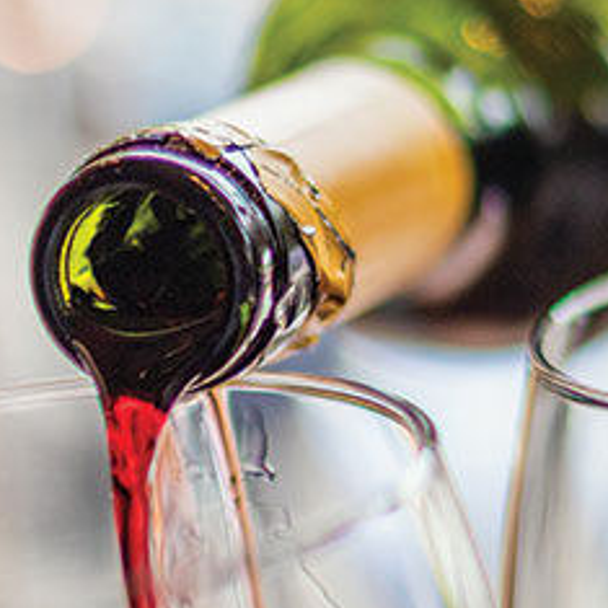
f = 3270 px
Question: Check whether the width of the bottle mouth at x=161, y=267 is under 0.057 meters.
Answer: Yes

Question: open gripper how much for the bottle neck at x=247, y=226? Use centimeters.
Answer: Maybe 2.6 centimeters.

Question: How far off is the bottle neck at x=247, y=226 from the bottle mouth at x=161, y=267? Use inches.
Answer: My estimate is 0.4 inches.

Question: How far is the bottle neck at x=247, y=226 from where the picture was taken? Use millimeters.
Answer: That's 350 millimeters.

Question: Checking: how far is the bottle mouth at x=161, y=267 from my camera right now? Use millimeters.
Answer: I'd say 348 millimeters.

